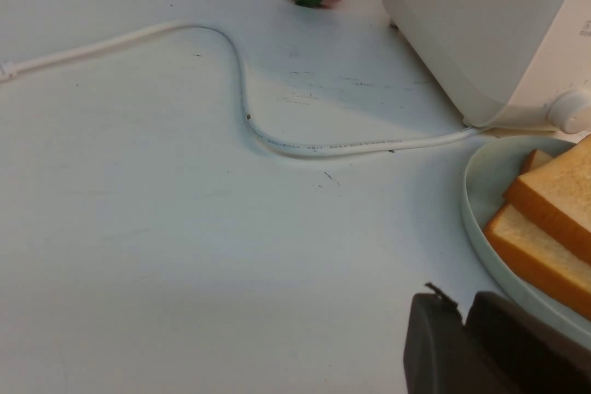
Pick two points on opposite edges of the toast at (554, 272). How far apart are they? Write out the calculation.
Actual span ≈ 2.6 cm
Edges: (541, 290), (570, 252)
Span in pixels = sqrt((570 - 541)^2 + (290 - 252)^2) = 48 px
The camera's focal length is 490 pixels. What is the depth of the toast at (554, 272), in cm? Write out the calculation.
Distance from the camera = focal length * actual span / span in pixels = 490 * 2.6 / 48 = 26.5 cm
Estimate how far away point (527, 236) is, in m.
0.28
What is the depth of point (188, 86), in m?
0.34
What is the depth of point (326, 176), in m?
0.31
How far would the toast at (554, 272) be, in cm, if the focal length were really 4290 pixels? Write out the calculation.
Distance from the camera = focal length * actual span / span in pixels = 4290 * 2.6 / 48 = 232.4 cm
